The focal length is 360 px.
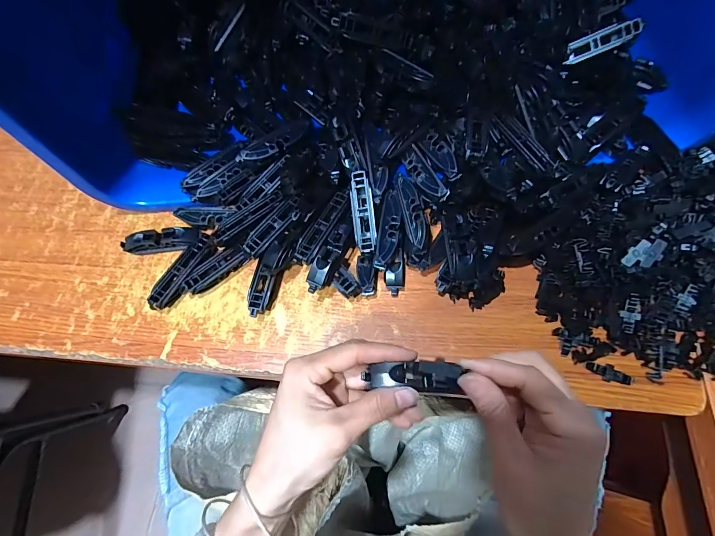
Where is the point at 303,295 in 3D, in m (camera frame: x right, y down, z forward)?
(-0.052, 0.026, 0.342)

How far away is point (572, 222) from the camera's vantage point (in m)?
0.320

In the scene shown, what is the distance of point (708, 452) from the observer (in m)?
0.290

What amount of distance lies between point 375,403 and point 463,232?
173 millimetres

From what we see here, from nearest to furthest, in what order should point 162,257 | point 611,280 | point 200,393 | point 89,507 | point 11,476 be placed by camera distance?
point 611,280, point 162,257, point 200,393, point 11,476, point 89,507

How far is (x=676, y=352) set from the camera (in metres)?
0.298

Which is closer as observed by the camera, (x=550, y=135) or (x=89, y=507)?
(x=550, y=135)

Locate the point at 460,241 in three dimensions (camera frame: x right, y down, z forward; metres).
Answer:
(0.090, -0.024, 0.317)

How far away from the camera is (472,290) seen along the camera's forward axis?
31.6 cm

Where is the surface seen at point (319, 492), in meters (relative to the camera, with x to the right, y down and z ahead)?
(-0.038, 0.228, 0.365)

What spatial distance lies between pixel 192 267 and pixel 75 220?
159mm

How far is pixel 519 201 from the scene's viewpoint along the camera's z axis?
32.5 cm

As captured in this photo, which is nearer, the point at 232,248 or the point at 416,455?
the point at 232,248

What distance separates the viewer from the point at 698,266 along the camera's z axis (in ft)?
0.968

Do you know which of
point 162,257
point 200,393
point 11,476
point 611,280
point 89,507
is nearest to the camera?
point 611,280

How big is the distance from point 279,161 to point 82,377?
912 millimetres

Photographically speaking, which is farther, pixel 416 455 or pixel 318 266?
pixel 416 455

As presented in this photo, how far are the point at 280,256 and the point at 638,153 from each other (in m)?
0.355

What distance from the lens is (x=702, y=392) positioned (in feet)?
0.964

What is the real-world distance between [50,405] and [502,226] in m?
1.127

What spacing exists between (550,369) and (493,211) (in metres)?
0.158

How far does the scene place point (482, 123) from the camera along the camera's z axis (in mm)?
318

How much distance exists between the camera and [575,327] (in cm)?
31.0
